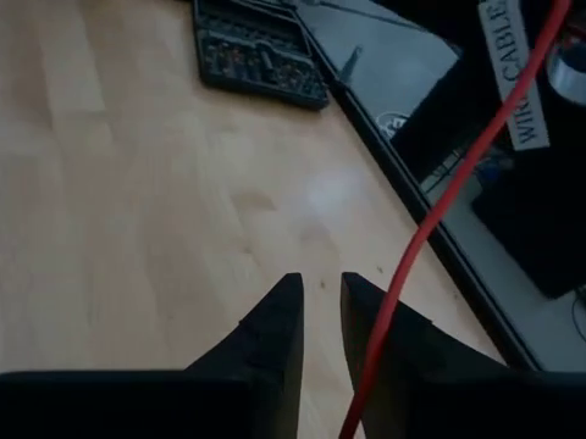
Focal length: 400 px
By my estimate, the point at [17, 365] is 212 mm from the camera.
Of the two, the point at [425, 251] and the point at [211, 209], the farther is the point at [425, 251].
A straight line from the point at [425, 251] to the point at [214, 28] would be 363 mm long.
distance from the point at [447, 135] to the point at [17, 365] is roughly 954 mm
